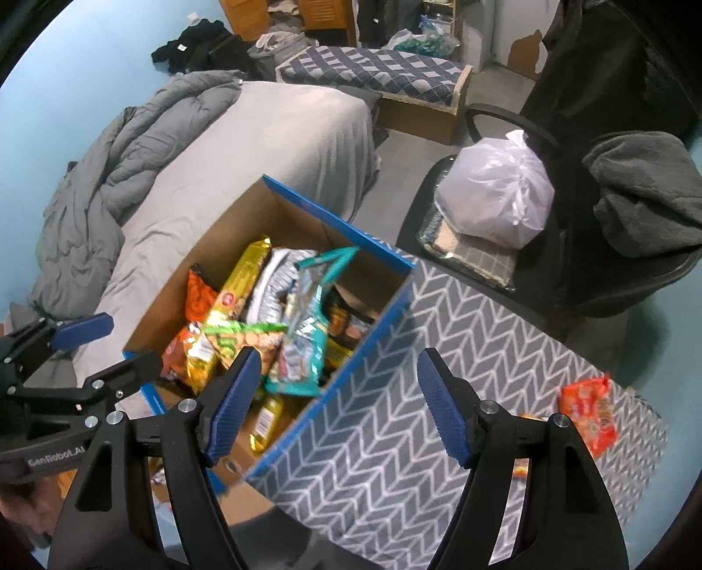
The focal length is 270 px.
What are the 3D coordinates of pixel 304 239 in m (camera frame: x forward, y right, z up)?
(0.393, -0.050, 0.066)

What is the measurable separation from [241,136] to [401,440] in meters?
1.108

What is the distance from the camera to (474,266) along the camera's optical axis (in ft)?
1.698

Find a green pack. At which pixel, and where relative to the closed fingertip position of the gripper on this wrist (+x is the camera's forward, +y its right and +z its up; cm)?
(246, 336), offset (12.2, -9.2, -1.4)

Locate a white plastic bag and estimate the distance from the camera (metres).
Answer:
(500, 193), 0.445 metres

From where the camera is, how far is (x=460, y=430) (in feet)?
0.224

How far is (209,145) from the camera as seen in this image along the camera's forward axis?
951 millimetres

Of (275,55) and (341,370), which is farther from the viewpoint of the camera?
(275,55)

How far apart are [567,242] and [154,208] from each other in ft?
4.622

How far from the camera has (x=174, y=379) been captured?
277 mm

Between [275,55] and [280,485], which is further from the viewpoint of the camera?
[275,55]

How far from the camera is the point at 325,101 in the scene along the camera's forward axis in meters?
0.914

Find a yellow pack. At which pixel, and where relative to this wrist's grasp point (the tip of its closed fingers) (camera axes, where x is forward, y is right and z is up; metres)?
(239, 285), offset (0.178, -0.119, 0.035)

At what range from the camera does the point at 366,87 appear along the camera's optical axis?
1161mm

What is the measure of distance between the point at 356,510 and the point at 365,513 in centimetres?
1.3

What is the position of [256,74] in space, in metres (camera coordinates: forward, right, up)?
(1.412, -0.573, 1.460)

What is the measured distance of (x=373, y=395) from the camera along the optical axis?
307 mm

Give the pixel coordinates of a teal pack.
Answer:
[307, 333]

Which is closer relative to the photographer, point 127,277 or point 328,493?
point 328,493

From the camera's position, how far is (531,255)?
0.540 meters

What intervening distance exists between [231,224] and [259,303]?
110 millimetres

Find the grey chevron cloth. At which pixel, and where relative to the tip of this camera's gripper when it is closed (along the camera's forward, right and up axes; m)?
[457, 333], offset (0.185, 0.147, -0.025)

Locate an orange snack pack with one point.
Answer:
(590, 410)
